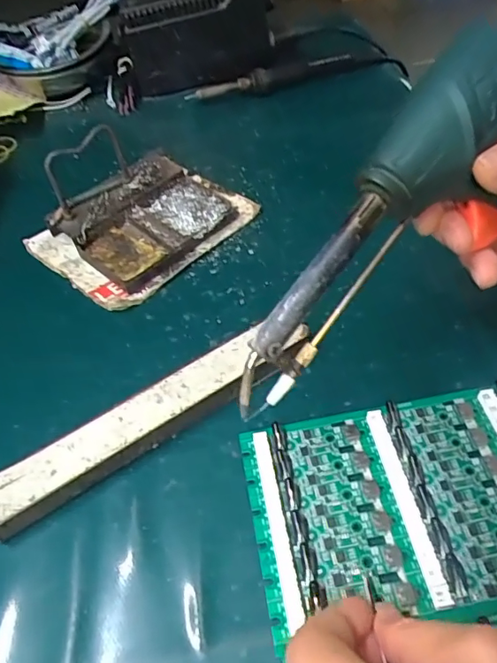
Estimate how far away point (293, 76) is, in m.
0.52
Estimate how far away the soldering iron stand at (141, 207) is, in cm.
37.6
